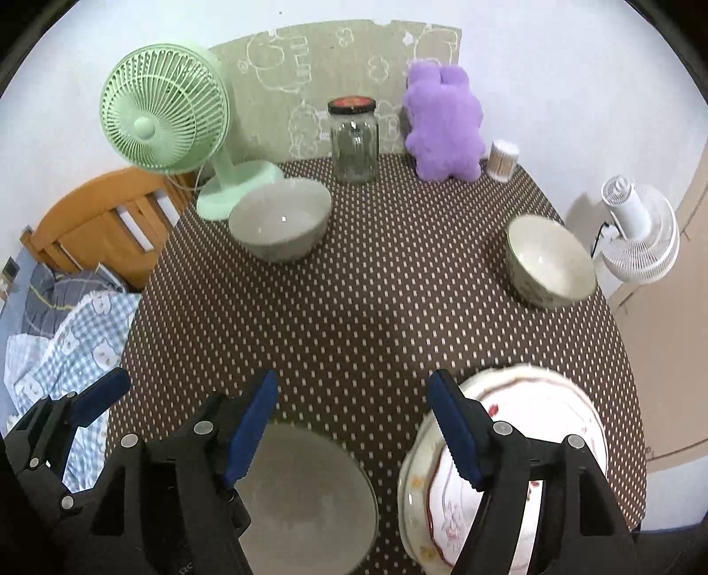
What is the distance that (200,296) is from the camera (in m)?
0.318

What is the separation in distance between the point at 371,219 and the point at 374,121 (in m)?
0.151

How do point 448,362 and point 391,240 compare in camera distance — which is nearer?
point 448,362

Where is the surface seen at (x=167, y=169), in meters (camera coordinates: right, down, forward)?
(-0.263, -0.190, 0.291)

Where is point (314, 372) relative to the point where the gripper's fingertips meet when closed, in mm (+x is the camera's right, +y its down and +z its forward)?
(-37, 32, 129)

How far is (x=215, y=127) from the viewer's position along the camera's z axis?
0.255 meters

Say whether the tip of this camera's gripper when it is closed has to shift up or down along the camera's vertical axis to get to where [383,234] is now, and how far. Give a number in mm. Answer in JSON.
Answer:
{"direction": "up", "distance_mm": 126}

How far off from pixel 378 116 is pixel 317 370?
0.451 metres

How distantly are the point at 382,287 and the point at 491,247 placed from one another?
0.545 ft

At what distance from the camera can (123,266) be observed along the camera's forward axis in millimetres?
664

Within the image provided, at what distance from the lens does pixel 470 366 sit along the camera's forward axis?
0.248 meters

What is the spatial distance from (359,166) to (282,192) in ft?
0.438

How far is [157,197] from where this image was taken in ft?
1.682

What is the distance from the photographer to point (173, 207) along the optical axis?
54.2 centimetres

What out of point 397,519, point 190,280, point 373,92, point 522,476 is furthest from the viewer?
point 373,92

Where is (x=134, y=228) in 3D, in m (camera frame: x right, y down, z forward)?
(-0.612, -0.207, 0.570)

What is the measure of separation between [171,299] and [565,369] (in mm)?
503

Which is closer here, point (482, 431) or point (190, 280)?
point (482, 431)

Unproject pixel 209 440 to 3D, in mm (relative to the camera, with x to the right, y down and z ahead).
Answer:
(-43, 41, 66)

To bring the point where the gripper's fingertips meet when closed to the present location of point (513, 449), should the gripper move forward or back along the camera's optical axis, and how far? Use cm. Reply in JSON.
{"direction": "back", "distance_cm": 6.9}

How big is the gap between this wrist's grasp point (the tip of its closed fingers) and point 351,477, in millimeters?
75

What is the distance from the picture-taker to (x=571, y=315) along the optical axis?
266 mm

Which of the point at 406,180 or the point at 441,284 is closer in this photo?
the point at 441,284

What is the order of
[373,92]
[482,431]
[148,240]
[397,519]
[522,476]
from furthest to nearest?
[148,240], [373,92], [397,519], [482,431], [522,476]

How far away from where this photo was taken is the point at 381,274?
0.315 metres

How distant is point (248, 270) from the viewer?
0.335 m

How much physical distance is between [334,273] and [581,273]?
0.994 feet
